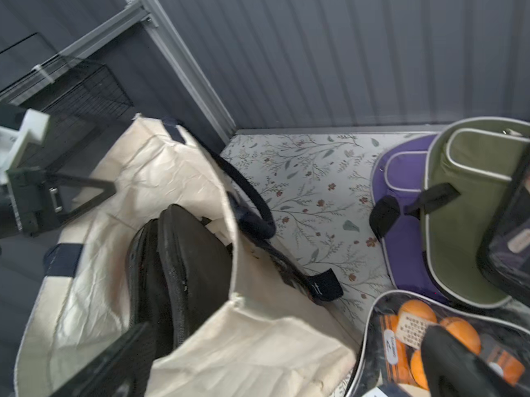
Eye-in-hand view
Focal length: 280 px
Operator: Is the close canvas bag at (260, 365) less than 20 in away from the gripper tips or not? Return a boolean.
Robot: true
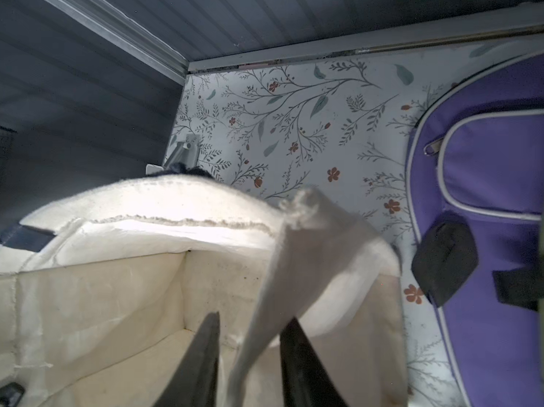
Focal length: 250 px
Operator: Is the close canvas bag at (103, 280) less than 4 in away from the gripper tips or not? Return a boolean.
Robot: false
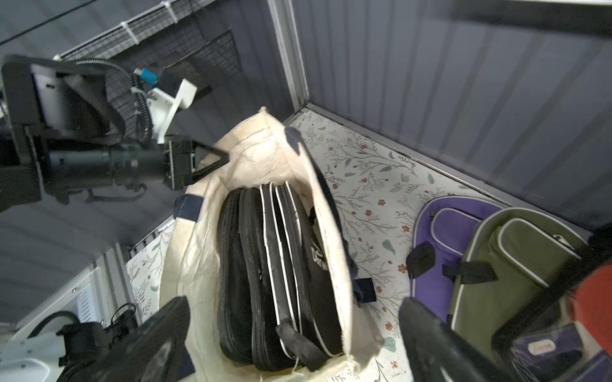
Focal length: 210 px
Operator: Is the close canvas bag at (264, 146) less than 6 in away from the gripper tips or not? Return a boolean.
Robot: false
